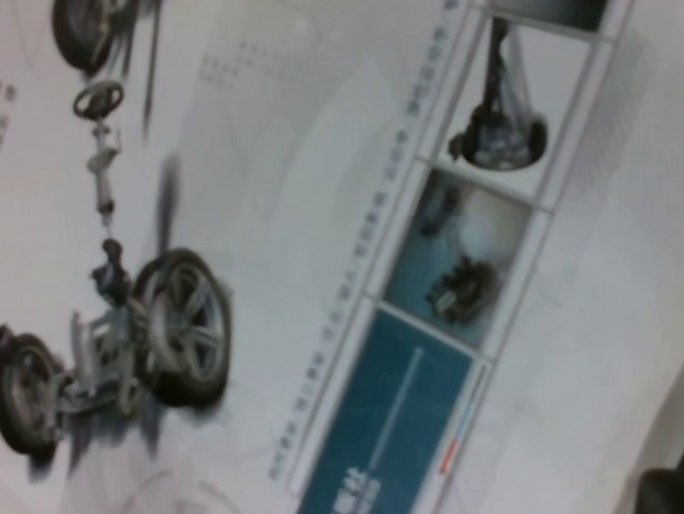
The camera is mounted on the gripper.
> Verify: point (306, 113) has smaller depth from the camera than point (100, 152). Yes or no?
yes
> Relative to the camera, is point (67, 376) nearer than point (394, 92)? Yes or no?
no
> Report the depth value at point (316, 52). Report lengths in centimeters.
28.4cm
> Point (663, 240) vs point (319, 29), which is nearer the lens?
point (663, 240)
